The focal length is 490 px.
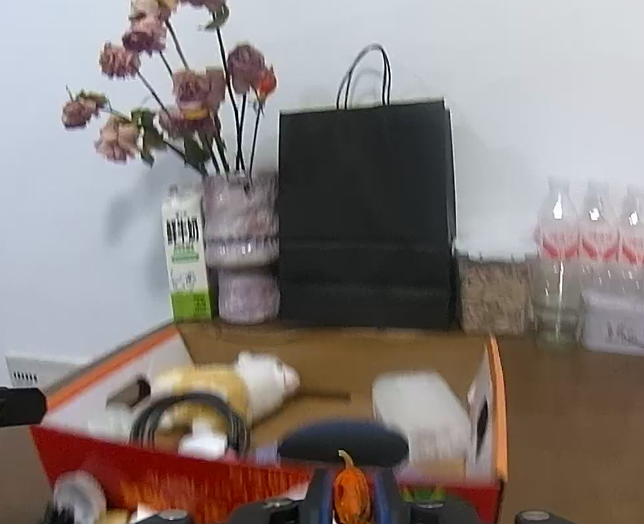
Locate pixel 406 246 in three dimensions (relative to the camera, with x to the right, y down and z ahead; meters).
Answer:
(0.115, -0.023, 0.669)

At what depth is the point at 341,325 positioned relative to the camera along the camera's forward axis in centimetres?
71.3

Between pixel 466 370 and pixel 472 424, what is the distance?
0.067m

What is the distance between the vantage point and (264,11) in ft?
2.622

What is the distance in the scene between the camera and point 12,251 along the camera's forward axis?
3.735 feet

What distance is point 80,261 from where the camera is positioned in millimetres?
1047

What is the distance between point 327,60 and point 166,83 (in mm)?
328

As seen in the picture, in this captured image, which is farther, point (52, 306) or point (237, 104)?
point (52, 306)

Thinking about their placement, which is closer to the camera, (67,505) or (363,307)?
(67,505)

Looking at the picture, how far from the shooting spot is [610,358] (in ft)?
1.747

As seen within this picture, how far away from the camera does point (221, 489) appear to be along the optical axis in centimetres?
25.4

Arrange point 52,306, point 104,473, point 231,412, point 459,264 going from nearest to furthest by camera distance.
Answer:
1. point 104,473
2. point 231,412
3. point 459,264
4. point 52,306

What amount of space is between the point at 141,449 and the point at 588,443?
351mm

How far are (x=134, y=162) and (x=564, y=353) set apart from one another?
0.857m

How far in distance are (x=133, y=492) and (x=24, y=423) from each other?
13.8 centimetres

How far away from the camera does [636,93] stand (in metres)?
0.614

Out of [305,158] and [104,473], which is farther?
[305,158]

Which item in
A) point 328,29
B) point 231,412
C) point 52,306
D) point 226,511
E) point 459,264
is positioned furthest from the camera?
point 52,306

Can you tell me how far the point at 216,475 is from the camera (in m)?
0.252

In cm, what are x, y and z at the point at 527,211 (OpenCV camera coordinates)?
(31.3, -8.8, 70.8)

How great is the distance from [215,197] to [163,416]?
42.9 cm

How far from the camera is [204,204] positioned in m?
0.779

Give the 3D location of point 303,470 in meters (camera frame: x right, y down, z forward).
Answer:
(-0.011, 0.107, 0.235)
